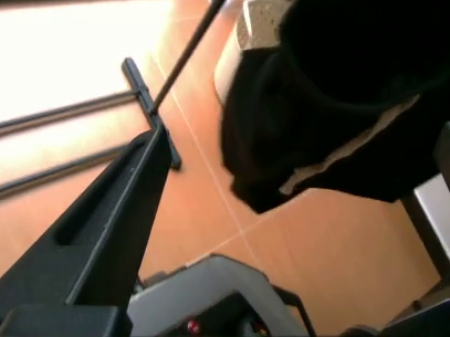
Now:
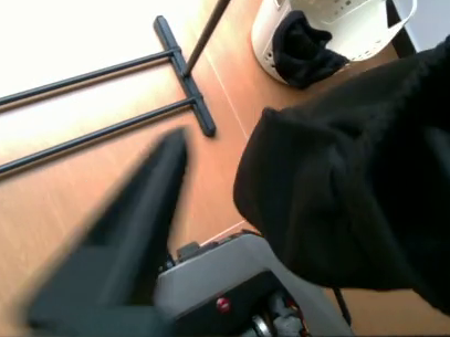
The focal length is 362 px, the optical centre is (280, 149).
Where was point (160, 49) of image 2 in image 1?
[128, 88]
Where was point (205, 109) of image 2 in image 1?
[171, 144]
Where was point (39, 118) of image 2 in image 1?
[3, 152]
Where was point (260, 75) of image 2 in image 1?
[221, 113]
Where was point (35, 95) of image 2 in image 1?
[1, 129]
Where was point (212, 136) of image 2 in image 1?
[178, 169]
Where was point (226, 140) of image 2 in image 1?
[190, 173]
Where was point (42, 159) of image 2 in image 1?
[4, 192]
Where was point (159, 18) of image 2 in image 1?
[128, 59]
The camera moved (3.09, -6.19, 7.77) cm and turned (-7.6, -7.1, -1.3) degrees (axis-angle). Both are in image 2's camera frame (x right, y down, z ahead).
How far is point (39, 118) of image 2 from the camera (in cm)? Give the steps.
In image 1: (3, 152)
Lens distortion: too large to triangulate
Depth ~ 102.4 cm
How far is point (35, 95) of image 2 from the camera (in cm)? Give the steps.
In image 1: (1, 129)
Lens distortion: too large to triangulate
Depth ~ 103.3 cm
